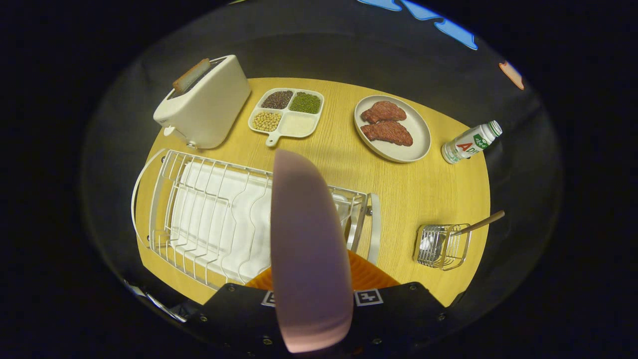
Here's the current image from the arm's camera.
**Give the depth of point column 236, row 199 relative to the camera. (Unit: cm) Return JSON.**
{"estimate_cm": 28.7}

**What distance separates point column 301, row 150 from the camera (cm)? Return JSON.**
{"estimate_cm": 32.3}

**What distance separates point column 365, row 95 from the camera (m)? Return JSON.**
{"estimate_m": 0.381}

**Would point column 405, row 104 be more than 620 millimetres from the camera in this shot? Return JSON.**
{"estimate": false}

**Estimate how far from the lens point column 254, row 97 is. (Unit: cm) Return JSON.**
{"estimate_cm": 35.3}

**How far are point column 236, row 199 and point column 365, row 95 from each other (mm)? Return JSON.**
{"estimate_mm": 442}

